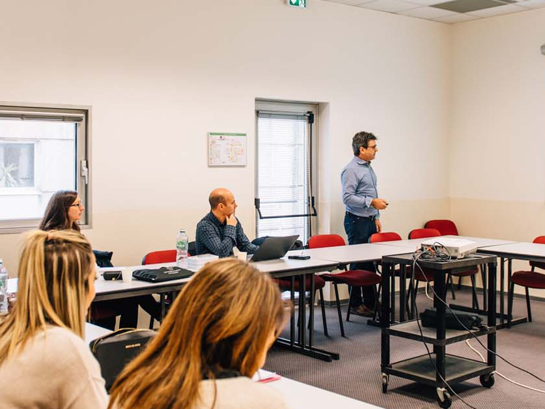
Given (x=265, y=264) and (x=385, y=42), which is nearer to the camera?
(x=265, y=264)

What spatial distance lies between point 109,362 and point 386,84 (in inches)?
244

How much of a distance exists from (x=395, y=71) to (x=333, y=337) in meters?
3.41

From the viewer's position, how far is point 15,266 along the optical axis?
208 inches

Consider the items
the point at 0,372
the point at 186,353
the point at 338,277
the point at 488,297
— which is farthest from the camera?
the point at 338,277

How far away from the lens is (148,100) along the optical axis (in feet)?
19.3

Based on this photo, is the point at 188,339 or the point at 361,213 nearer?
the point at 188,339

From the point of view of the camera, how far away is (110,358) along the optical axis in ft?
7.15

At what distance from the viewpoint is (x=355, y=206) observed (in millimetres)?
6734

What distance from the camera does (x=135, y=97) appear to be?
5806 millimetres

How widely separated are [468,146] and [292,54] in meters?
2.74

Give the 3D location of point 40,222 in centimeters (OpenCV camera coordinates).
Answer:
(-160, 12, 475)

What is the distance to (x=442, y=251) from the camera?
15.1ft

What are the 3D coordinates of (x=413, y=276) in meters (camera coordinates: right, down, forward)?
(0.94, 0.48, 4.73)

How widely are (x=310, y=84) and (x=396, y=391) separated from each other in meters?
3.55

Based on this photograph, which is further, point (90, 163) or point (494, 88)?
point (494, 88)

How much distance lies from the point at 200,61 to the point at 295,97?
1.20 meters

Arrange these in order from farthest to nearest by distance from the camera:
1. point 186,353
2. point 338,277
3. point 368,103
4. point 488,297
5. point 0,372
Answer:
point 368,103
point 338,277
point 488,297
point 0,372
point 186,353

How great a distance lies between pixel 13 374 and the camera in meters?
1.57

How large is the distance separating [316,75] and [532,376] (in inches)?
142

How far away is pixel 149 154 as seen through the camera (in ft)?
19.4

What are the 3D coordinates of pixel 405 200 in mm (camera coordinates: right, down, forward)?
(1523, -54, 8064)

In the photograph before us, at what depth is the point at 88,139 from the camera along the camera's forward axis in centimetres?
557
